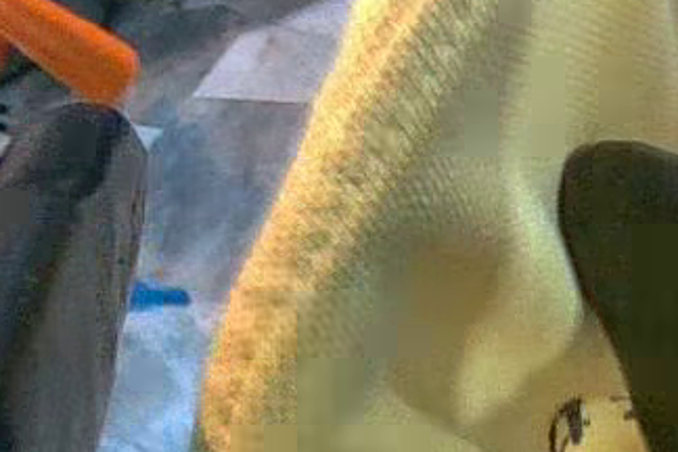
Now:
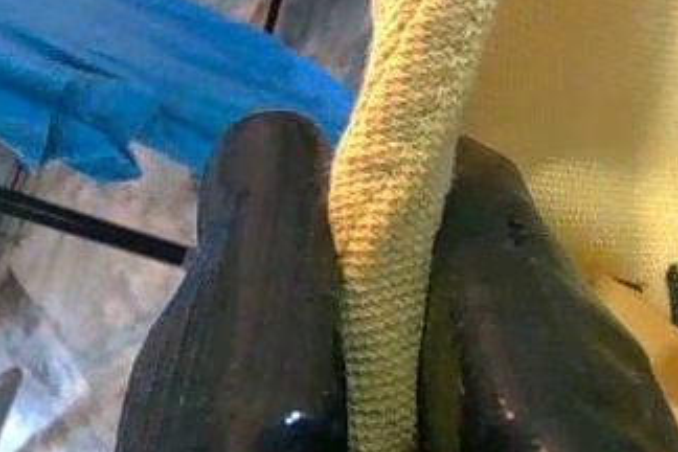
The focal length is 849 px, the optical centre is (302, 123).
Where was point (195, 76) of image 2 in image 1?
out of view
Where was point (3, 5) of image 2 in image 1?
out of view
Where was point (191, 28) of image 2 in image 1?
out of view
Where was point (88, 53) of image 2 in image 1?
out of view
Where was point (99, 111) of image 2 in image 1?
out of view
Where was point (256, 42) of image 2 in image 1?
out of view
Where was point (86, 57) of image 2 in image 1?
out of view
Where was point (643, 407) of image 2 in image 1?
on the gripper
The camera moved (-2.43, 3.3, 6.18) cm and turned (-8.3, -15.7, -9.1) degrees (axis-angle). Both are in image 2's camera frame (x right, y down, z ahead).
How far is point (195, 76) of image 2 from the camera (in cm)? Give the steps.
In image 1: out of view, so can't triangulate
Depth ≈ 80.2 cm
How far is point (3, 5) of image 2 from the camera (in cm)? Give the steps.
In image 1: out of view, so can't triangulate
Depth ≈ 69.5 cm
